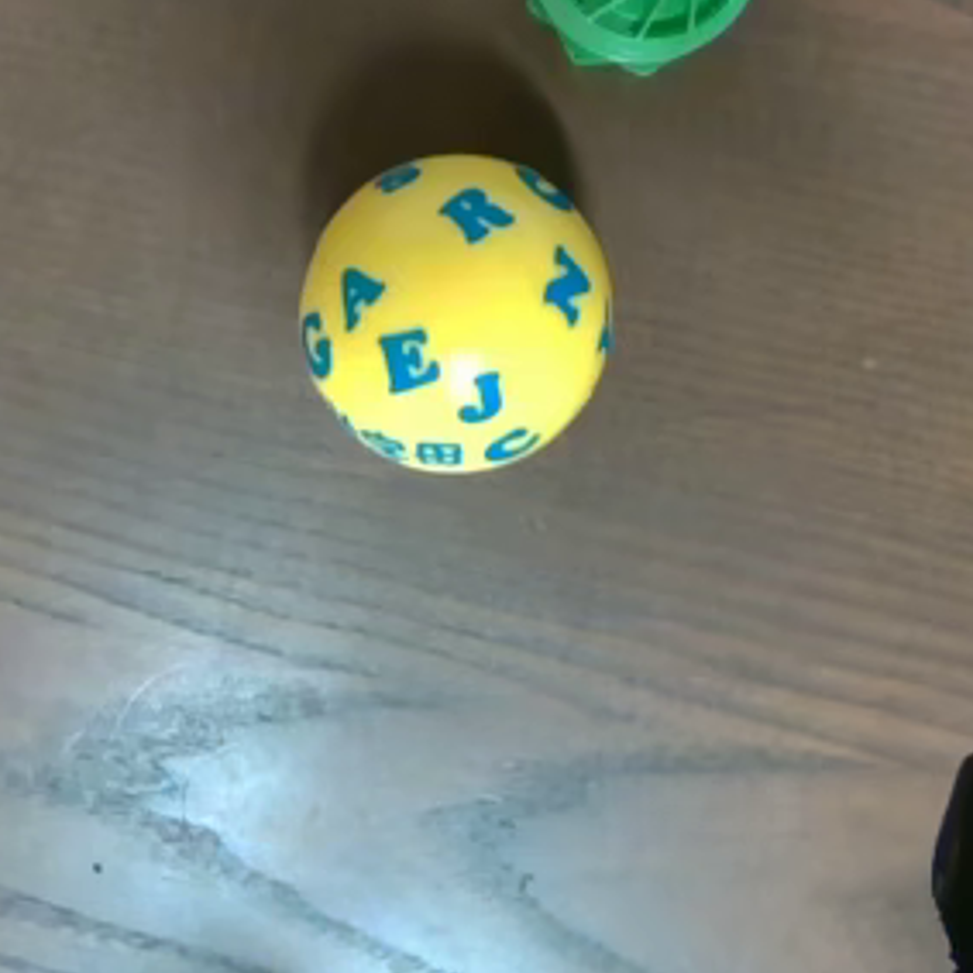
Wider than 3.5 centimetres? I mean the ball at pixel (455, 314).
yep
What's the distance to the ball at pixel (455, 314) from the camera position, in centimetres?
20.8
